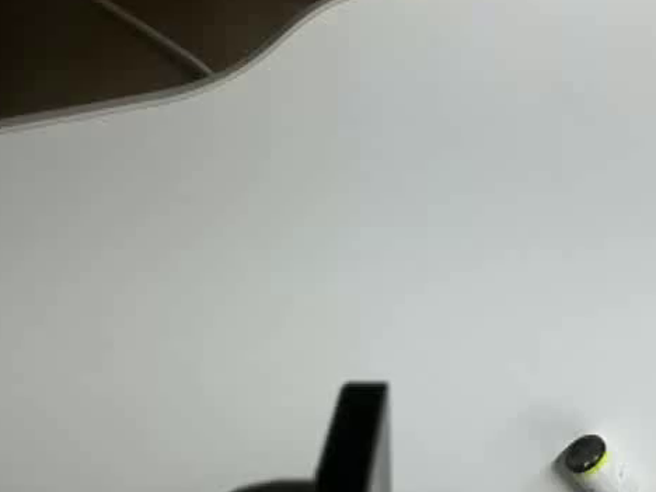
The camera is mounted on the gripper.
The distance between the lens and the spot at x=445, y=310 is 19.3 inches.
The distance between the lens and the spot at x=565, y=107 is 18.2 inches.
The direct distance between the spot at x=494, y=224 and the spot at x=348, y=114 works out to 3.4 inches.
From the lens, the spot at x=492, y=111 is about 18.2 inches away.
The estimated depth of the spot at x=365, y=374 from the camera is 19.6 inches.
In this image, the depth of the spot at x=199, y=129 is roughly 18.0 inches.
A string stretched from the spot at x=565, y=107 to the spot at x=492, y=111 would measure 1.3 inches.
